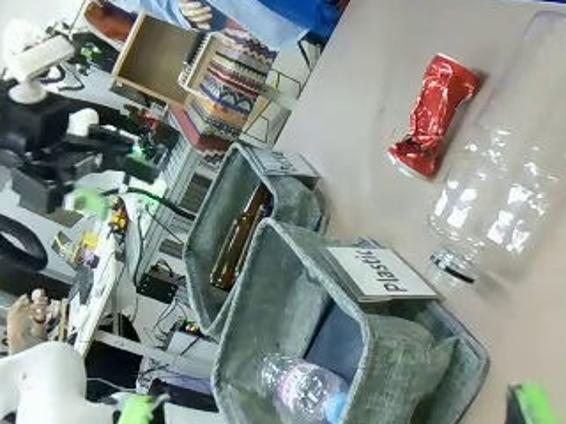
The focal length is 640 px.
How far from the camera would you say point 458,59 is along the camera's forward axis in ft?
2.20

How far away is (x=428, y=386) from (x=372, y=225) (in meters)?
0.27

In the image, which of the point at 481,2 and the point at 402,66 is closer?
the point at 481,2

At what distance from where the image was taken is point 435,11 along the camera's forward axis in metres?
0.76

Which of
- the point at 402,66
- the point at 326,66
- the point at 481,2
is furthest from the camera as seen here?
the point at 326,66

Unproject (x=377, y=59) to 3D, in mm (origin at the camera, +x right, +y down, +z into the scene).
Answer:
(129, -212, 863)

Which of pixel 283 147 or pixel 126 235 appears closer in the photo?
pixel 283 147

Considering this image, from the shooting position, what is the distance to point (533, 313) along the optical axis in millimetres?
452

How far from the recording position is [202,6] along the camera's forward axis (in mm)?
1264

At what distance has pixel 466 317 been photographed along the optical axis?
1.696 feet

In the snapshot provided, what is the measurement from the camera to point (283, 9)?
112.1 cm

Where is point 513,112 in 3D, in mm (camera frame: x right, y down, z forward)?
(210, -92, 556)

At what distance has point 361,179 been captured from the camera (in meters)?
0.78

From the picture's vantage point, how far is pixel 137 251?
267.0cm

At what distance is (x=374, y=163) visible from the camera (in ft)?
2.50

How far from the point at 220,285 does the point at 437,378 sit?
0.53 meters

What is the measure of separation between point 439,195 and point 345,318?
0.17 m

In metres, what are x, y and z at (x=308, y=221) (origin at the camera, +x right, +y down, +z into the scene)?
(0.033, 0.012, 0.817)

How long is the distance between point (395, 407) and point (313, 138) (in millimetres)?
567

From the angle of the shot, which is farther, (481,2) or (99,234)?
(99,234)

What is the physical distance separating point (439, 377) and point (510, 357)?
2.24 inches

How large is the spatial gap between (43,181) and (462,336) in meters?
0.43

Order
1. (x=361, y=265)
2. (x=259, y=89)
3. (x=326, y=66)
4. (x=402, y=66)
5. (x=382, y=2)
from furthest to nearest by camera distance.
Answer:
1. (x=259, y=89)
2. (x=326, y=66)
3. (x=382, y=2)
4. (x=402, y=66)
5. (x=361, y=265)
